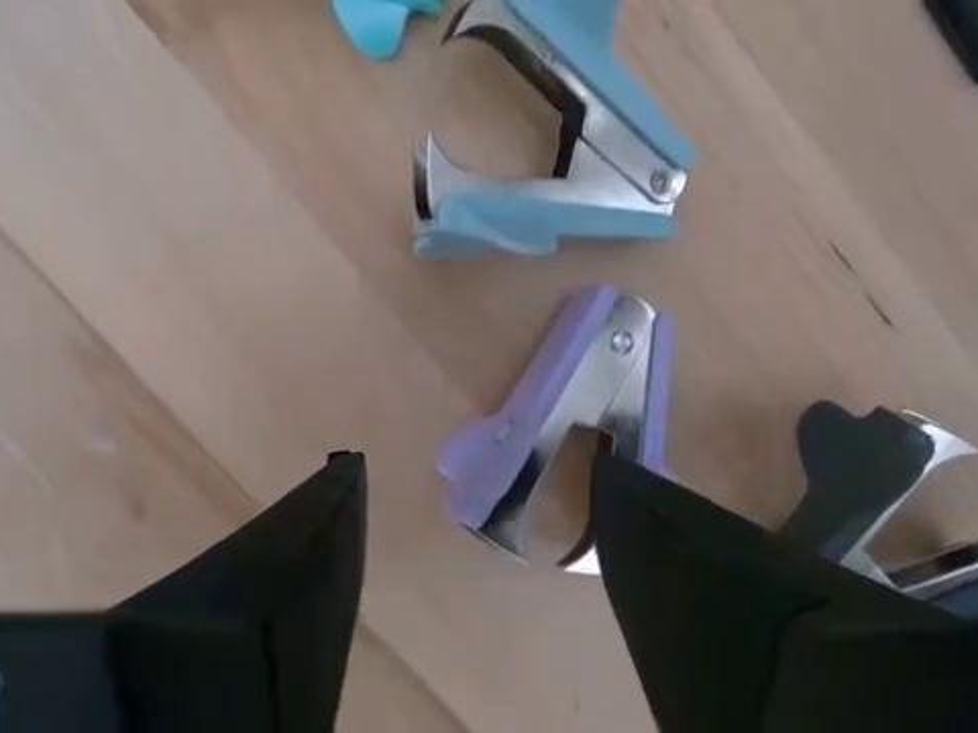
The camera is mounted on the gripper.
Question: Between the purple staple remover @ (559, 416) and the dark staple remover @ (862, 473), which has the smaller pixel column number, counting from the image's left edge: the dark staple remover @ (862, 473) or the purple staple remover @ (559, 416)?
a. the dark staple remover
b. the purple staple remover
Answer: b.

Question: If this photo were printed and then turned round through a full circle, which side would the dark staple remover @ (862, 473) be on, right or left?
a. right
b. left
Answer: a.

